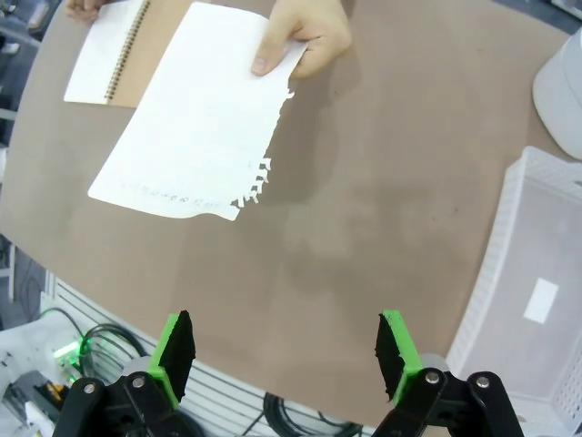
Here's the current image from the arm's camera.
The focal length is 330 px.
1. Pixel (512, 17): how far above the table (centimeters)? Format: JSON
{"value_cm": 0.0}
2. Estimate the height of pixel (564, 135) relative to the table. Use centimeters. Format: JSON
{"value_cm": 1.8}
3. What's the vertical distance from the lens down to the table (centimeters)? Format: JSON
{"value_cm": 37.9}
